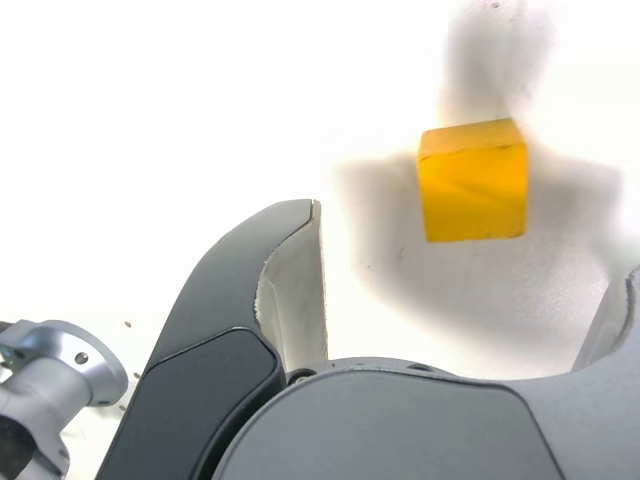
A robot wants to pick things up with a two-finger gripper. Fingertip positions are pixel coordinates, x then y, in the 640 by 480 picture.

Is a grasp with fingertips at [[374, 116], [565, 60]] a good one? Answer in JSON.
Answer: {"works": false, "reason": "slips"}

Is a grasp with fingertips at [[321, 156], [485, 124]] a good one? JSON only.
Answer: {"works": false, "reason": "finger_hits_object"}

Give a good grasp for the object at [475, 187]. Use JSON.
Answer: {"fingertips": [[401, 180], [545, 163]]}

